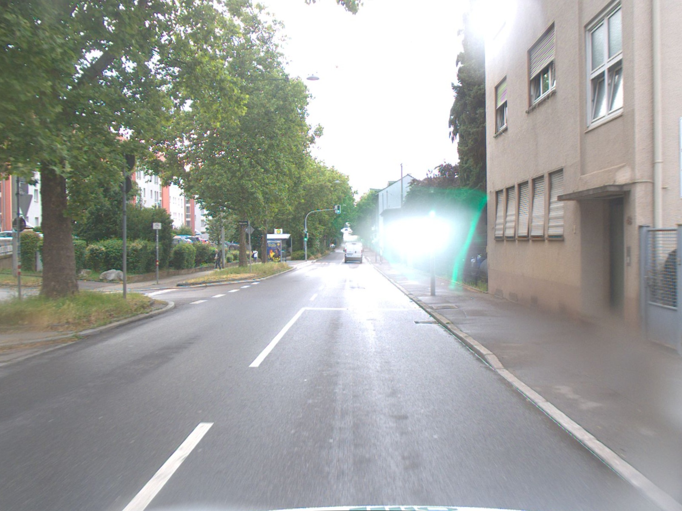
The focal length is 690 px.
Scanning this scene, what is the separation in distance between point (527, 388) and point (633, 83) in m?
6.20

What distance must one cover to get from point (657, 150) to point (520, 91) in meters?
8.06

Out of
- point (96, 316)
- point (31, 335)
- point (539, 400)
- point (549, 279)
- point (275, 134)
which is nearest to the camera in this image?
point (539, 400)

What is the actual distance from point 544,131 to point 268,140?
2661cm

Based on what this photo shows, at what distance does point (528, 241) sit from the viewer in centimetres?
1739

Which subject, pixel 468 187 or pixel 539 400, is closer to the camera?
pixel 539 400

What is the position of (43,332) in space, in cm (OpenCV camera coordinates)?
(-533, 133, 1258)

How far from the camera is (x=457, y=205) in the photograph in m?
31.1

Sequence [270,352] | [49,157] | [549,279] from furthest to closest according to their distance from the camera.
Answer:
[549,279] > [49,157] > [270,352]

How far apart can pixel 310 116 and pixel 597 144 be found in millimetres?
32377

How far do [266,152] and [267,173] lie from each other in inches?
52.8

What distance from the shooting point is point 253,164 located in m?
37.9

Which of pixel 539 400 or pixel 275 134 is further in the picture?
pixel 275 134

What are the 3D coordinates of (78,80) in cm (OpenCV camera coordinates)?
(-599, -382, 1594)

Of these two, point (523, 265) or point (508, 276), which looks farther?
point (508, 276)

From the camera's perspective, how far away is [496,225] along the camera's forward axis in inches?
844

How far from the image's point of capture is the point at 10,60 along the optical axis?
36.1 feet

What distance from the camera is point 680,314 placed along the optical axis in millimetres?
9447

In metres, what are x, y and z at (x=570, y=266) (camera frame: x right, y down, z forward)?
(4.74, 0.23, 14.03)

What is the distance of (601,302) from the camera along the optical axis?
13101 millimetres

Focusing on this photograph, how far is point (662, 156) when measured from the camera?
10387mm

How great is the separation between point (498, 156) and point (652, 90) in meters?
10.2

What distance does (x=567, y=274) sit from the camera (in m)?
14.3
